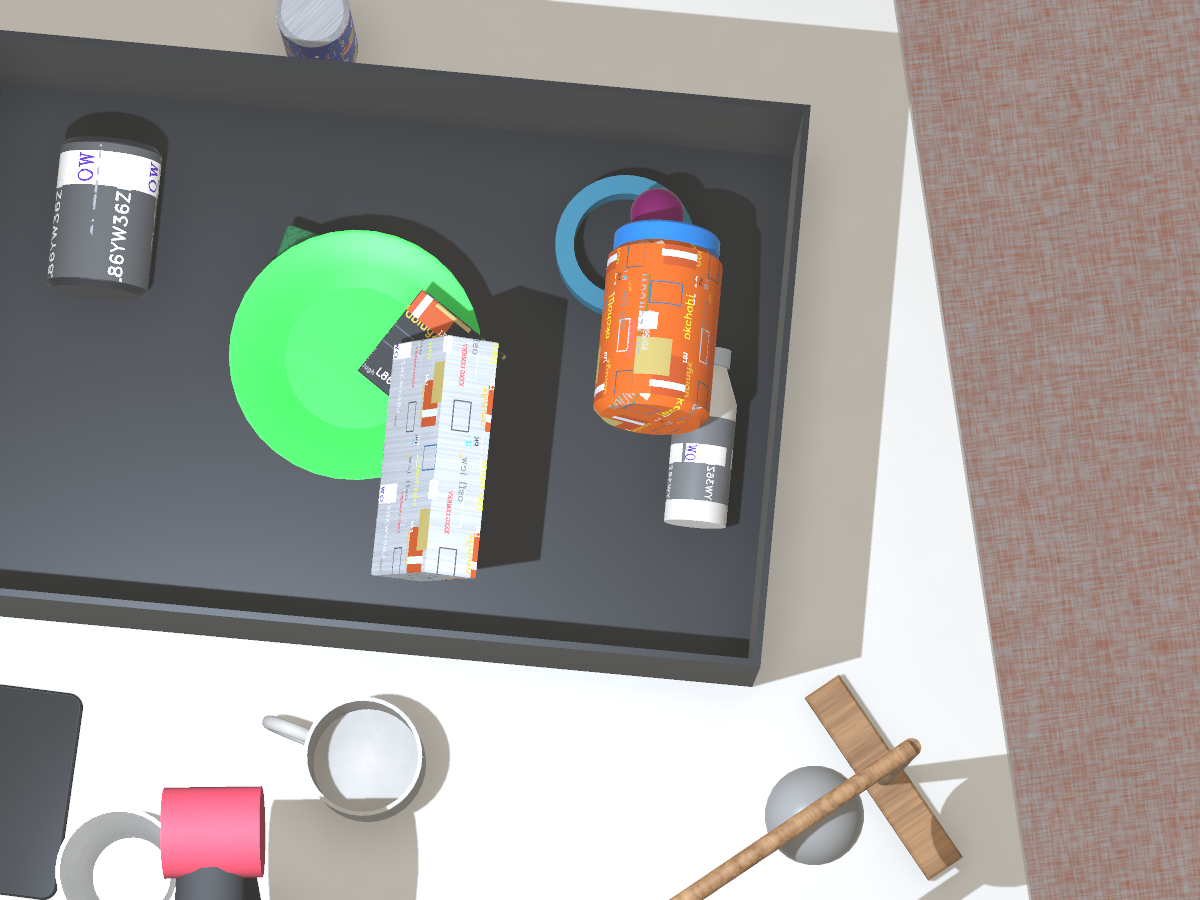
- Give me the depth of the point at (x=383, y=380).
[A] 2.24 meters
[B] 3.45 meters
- [B] 3.45 meters
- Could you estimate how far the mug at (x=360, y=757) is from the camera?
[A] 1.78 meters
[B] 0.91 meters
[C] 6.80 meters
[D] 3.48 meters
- [D] 3.48 meters
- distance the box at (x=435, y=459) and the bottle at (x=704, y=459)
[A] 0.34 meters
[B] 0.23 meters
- [B] 0.23 meters
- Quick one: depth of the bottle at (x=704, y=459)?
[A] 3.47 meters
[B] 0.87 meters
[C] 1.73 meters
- [A] 3.47 meters
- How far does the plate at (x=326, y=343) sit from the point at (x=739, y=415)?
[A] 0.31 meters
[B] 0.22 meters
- [A] 0.31 meters
